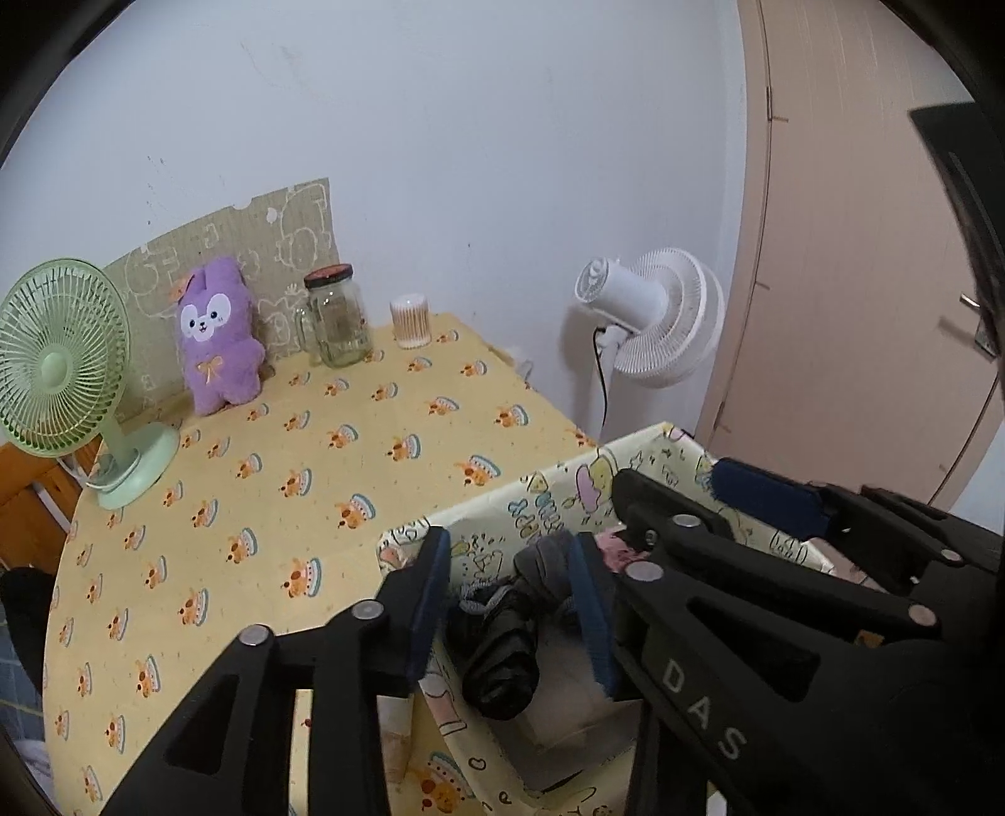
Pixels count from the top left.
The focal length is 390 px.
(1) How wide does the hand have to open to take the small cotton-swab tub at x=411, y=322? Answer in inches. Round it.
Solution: 2 inches
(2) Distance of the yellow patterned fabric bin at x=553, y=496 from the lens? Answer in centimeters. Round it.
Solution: 22 centimeters
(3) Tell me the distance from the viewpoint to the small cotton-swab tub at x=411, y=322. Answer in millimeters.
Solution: 540 millimeters
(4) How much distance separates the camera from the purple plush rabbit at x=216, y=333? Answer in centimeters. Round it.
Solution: 41 centimeters
